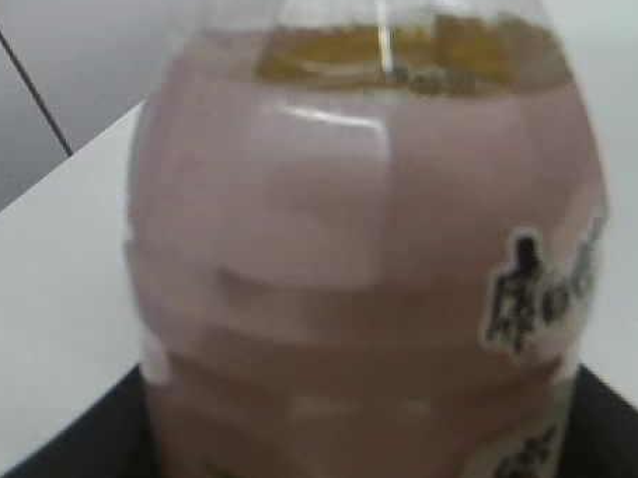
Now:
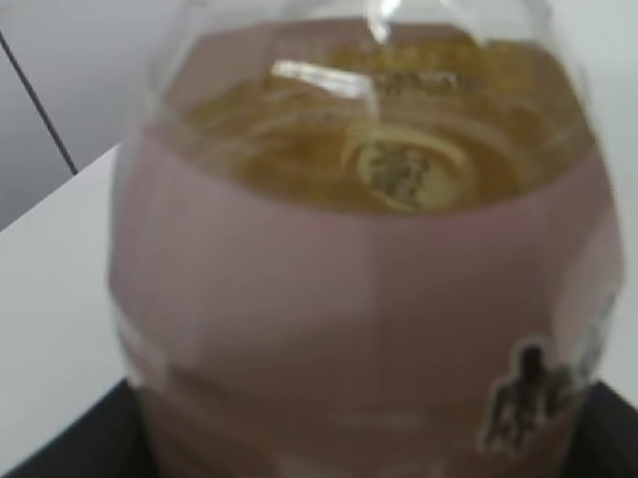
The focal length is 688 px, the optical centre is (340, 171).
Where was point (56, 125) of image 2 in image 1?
[49, 105]
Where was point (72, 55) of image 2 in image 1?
[62, 35]
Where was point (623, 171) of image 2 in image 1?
[613, 142]
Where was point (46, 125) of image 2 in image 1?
[39, 105]
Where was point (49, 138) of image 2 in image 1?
[42, 118]
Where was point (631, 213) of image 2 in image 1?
[621, 183]
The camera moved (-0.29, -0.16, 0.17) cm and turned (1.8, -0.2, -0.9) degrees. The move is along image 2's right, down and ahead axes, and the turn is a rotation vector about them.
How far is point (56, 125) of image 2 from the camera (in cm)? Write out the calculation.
Same point in image 1: (49, 105)
Lens distortion: small
Without the rotation = (49, 105) rotated by (-1.8, 0.2, 0.9) degrees = (53, 122)
Shift in x = 53 - 56 = -3 px, too small to triangulate
Estimated depth ≈ 53.4 cm
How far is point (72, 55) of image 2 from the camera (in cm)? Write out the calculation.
Same point in image 1: (62, 35)
Lens distortion: small
Without the rotation = (62, 35) rotated by (-1.8, 0.2, 0.9) degrees = (68, 53)
Shift in x = 68 - 72 = -4 px, too small to triangulate
Estimated depth ≈ 53.3 cm
